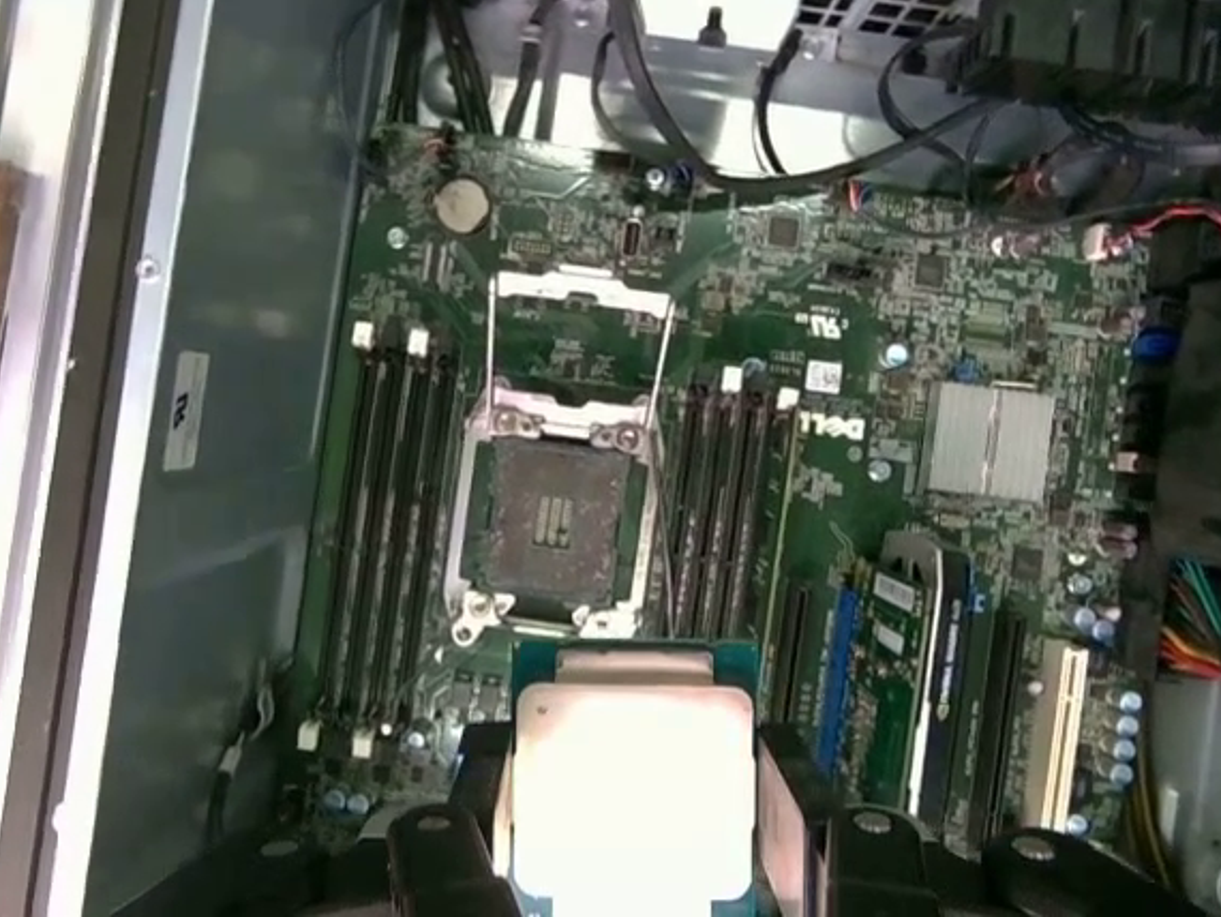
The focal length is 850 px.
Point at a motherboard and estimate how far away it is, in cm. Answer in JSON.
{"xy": [635, 408], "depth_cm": 31.2}
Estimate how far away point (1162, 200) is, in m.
0.301
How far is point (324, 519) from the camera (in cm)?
32.2
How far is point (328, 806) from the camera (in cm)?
31.8
